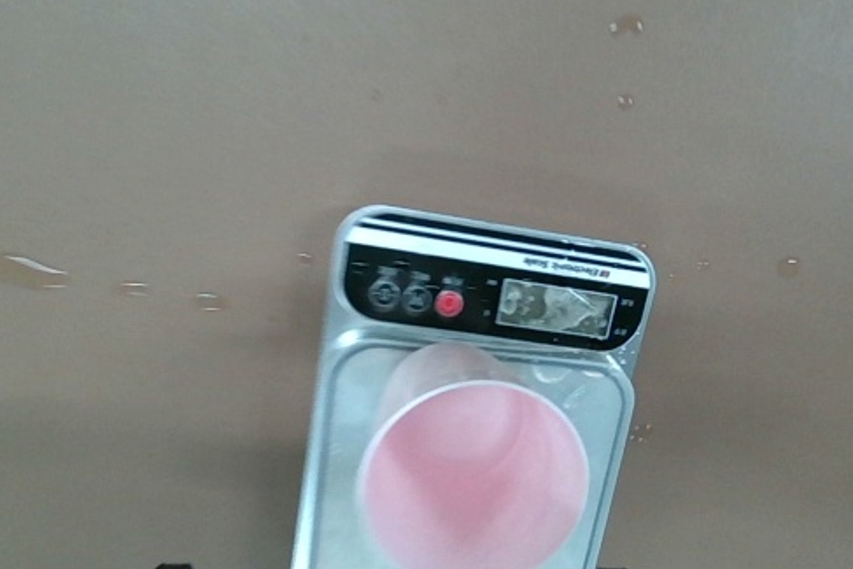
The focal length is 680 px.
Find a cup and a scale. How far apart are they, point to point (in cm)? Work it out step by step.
Cup: at (475, 475), depth ≈ 31.8 cm
Scale: at (533, 317), depth ≈ 30.9 cm
Offset across the image ≈ 7.8 cm
Depth offset = 31.8 - 30.9 = 0.9 cm
Straight-line distance = √(offset across the image² + depth offset²) = √(7.8² + 0.9²) = 7.9 cm
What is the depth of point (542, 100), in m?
0.305
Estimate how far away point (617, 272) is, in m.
0.309
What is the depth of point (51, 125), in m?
0.283
